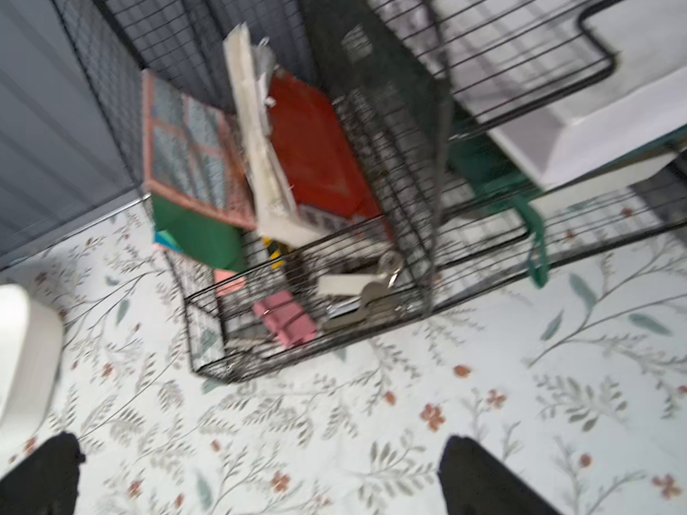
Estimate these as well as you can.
**What's the distance between the surface at column 263, row 333 and the surface at column 216, row 278?
1. 15 centimetres 2. 8 centimetres 3. 11 centimetres 4. 22 centimetres**
2. 8 centimetres

**What's the distance between the surface at column 609, row 244 and the surface at column 549, row 305?
1. 10 centimetres 2. 6 centimetres**
2. 6 centimetres

**What's the distance between the surface at column 153, row 343 and the surface at column 266, row 124?
1. 49 centimetres 2. 24 centimetres**
2. 24 centimetres

